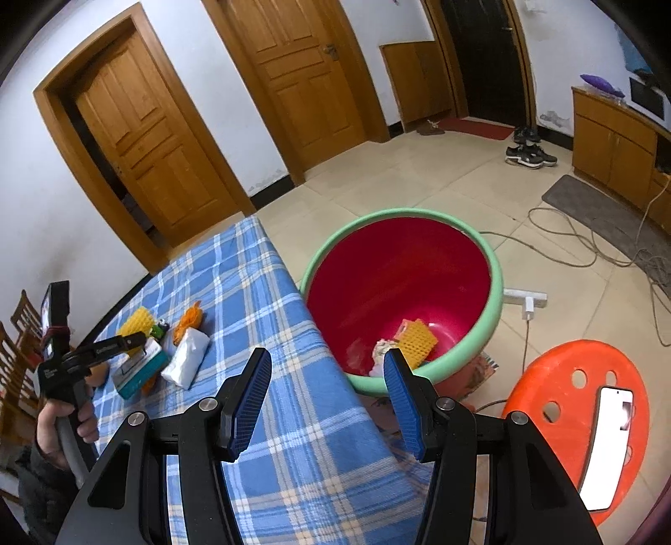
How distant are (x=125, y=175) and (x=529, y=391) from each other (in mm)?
2548

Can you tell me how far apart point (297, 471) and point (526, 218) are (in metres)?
1.276

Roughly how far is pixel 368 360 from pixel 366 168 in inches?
63.44

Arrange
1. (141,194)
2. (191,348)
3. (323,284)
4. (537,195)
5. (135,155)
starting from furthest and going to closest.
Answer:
(141,194)
(135,155)
(537,195)
(323,284)
(191,348)

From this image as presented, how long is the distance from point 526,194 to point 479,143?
0.793 meters

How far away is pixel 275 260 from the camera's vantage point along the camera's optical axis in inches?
13.83

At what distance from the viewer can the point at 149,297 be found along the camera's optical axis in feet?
1.419

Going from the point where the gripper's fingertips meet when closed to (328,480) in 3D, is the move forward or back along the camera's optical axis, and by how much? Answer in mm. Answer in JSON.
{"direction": "forward", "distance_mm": 22}

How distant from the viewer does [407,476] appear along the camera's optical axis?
140 mm

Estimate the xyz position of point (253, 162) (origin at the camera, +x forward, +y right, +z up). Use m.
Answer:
(1.646, -0.548, 0.890)

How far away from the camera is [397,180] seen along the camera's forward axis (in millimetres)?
1479

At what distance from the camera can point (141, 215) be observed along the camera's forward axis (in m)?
1.891

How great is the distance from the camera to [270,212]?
5.798ft

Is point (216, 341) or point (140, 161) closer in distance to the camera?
point (216, 341)

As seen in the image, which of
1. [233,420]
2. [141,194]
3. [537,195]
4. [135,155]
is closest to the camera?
[233,420]

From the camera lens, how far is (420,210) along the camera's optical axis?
1.045 ft

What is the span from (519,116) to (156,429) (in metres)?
2.738

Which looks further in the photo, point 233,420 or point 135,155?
point 135,155

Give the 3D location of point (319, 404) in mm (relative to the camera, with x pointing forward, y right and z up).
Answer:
(197, -9, -96)

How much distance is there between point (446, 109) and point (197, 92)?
227.3 centimetres

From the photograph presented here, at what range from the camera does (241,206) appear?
1.822m

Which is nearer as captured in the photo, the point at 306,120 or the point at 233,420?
the point at 233,420

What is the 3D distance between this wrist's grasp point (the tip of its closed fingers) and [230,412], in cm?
6.7

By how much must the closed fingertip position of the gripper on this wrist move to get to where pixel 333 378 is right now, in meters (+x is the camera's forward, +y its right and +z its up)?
(0.080, 0.002, -0.041)

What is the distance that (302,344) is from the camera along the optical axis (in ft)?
0.794

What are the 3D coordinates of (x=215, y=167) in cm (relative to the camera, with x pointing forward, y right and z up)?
(163.7, -84.4, 87.9)

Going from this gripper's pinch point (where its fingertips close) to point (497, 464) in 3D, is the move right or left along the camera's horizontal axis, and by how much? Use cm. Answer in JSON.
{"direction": "right", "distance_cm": 5.1}
